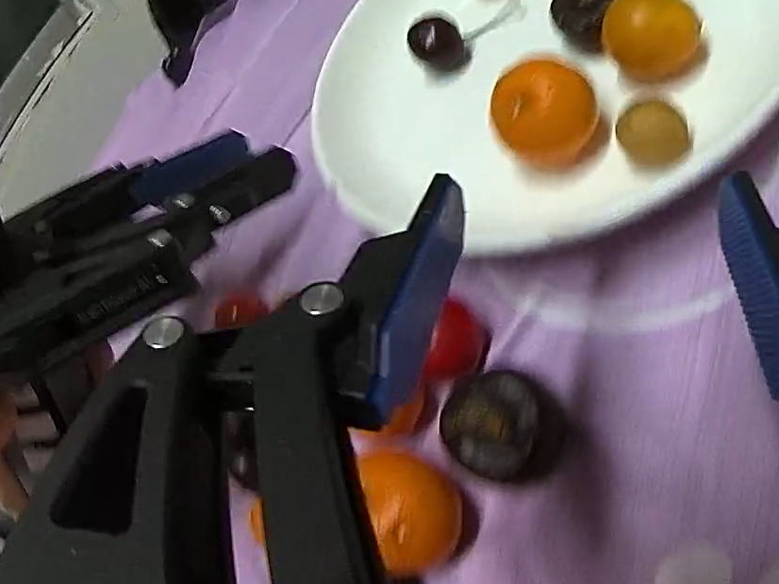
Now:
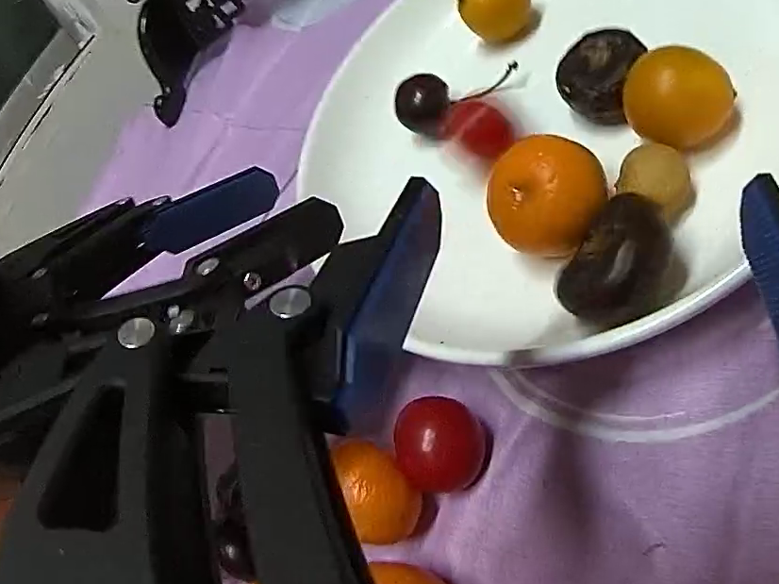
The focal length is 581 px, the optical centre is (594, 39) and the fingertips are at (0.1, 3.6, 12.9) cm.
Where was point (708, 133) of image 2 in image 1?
[679, 62]
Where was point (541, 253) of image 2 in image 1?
[536, 157]
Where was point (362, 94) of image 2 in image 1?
[371, 39]
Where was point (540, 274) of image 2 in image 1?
[536, 181]
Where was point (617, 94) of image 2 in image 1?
[599, 28]
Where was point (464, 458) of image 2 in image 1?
[464, 347]
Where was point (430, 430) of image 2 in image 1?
[435, 333]
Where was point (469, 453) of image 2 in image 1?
[469, 342]
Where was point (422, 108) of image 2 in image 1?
[433, 47]
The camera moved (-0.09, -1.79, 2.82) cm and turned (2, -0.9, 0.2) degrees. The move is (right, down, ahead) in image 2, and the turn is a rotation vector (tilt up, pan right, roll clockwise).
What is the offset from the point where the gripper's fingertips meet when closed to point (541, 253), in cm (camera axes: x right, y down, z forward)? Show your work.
Match in image 1: (536, 157)
Lens distortion: too large to triangulate
Estimated depth: about 17.9 cm
Right of the camera: about -1.7 cm
Down from the camera: about 6.9 cm
From the fingertips = (right, down, depth) - fingertips = (-1.7, 6.9, 17.9) - (0.1, 3.6, 12.9) = (-1.8, 3.3, 5.0) cm
Would the fingertips close on that exact spot? no
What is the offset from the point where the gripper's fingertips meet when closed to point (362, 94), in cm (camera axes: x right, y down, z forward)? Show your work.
Match in image 1: (371, 39)
Lens distortion: too large to triangulate
Estimated depth: about 28.7 cm
Right of the camera: about -12.2 cm
Down from the camera: about 2.9 cm
From the fingertips = (right, down, depth) - fingertips = (-12.2, 2.9, 28.7) - (0.1, 3.6, 12.9) = (-12.3, -0.7, 15.8) cm
Would the fingertips close on that exact spot? no
